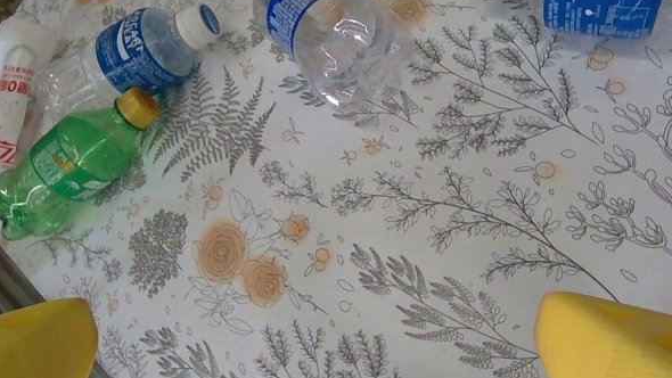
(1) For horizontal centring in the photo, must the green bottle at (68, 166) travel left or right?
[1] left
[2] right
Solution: 2
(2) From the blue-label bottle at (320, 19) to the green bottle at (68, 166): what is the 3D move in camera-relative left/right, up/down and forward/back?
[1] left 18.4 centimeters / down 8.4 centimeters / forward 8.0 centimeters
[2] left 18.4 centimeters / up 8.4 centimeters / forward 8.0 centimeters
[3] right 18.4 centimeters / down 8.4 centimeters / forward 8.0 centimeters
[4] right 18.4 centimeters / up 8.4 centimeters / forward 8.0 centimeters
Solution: 1
